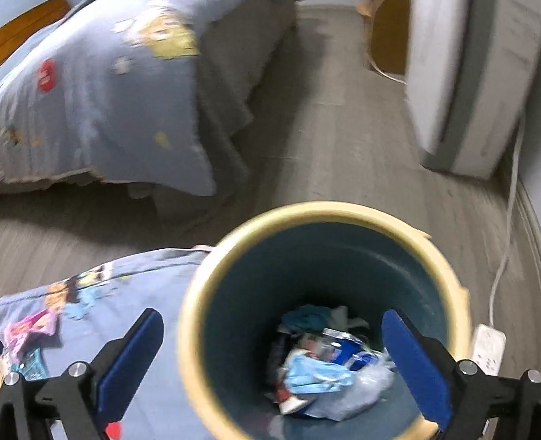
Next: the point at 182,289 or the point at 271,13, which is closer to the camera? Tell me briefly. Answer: It's the point at 182,289.
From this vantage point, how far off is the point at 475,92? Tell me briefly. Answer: Maybe 426 mm.
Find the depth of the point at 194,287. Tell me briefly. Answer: Somewhere near 239 mm.
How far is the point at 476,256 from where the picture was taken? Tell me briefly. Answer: That's 476 mm.
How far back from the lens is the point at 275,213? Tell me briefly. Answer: It's 278 mm away.
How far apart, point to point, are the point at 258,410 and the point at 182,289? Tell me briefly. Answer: 168 mm
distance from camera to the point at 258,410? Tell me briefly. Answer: Approximately 261 mm.
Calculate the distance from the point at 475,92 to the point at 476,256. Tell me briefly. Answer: I get 368 mm.
